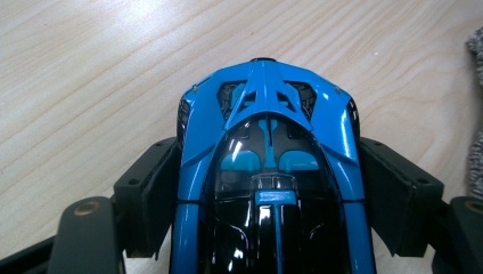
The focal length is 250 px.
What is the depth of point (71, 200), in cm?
10.5
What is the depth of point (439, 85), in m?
0.127
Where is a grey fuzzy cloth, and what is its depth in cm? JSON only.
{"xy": [476, 156], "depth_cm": 11.1}
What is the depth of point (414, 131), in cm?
11.8
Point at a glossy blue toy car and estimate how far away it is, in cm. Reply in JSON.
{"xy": [270, 219], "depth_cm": 7.0}
